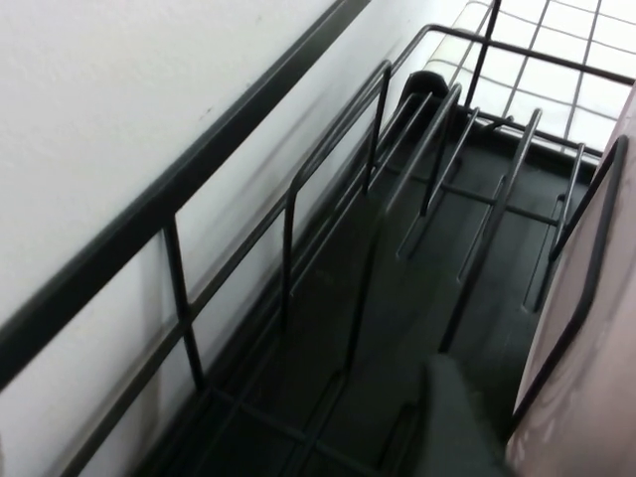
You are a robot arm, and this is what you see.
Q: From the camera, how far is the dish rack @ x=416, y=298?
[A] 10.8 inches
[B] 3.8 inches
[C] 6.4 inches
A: [A]
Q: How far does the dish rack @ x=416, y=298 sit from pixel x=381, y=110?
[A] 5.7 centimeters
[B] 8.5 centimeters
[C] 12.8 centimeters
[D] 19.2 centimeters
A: [B]
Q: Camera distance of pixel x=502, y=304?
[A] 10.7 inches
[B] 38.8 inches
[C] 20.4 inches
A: [A]
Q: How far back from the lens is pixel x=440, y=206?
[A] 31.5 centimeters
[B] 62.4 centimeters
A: [A]
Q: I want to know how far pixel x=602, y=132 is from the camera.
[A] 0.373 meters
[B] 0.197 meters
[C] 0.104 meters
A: [A]
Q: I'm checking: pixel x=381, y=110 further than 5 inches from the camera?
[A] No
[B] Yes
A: [B]
